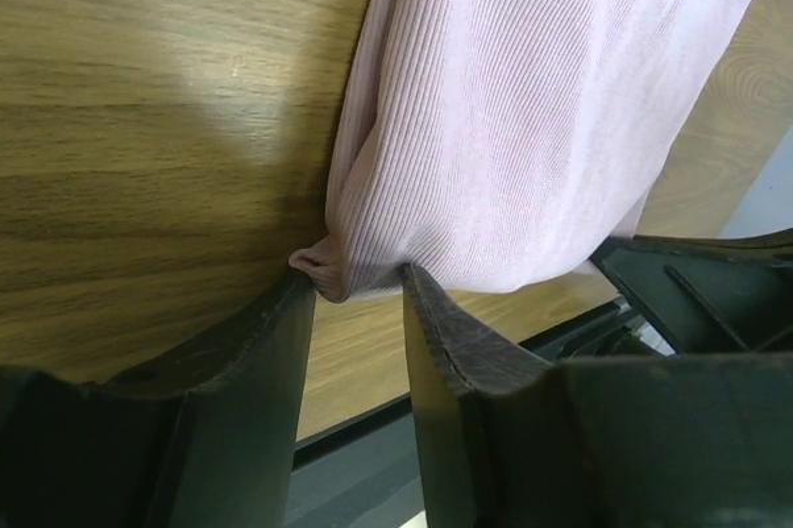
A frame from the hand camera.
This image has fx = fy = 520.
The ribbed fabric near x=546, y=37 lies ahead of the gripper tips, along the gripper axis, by 50 mm.
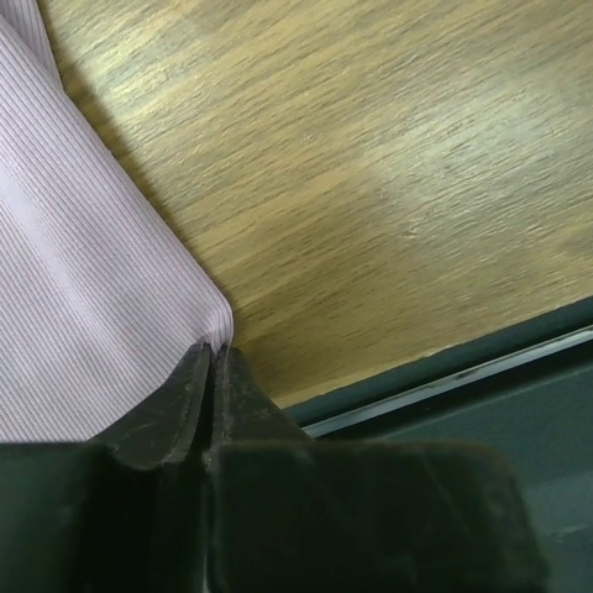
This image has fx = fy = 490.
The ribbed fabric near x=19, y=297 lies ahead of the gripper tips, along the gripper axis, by 12 mm.
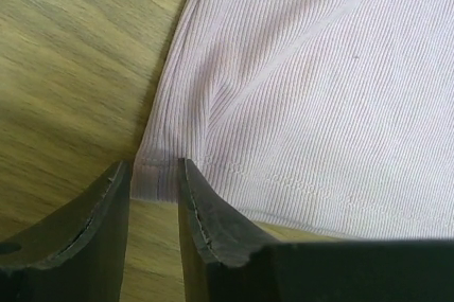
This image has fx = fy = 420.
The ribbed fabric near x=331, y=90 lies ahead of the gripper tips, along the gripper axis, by 41 mm.
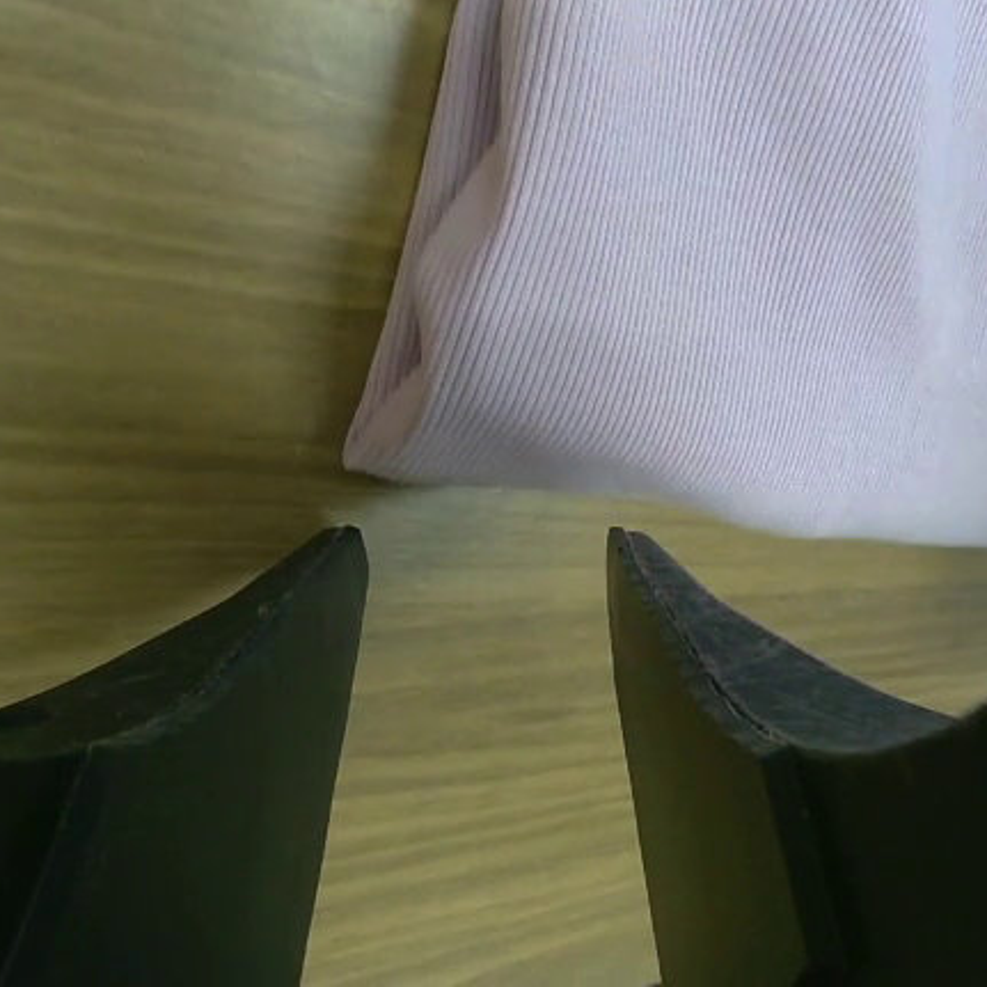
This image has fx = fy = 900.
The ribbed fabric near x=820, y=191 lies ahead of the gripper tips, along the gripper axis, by 43 mm.
